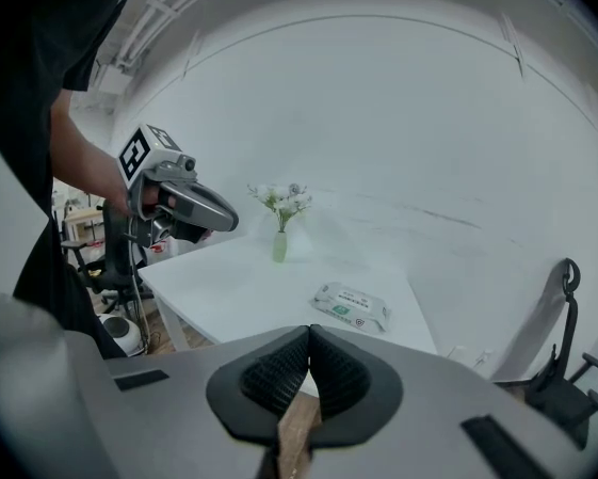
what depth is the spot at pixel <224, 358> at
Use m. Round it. It's 0.07 metres away.
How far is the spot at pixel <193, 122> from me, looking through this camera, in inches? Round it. Roughly 41 inches.
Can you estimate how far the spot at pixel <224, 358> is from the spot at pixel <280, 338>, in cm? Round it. I'd say 4 centimetres.
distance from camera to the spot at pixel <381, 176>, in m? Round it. Looks like 0.63 metres.
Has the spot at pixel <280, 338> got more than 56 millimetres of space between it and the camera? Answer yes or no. Yes
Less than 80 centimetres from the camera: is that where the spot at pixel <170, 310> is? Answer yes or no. Yes
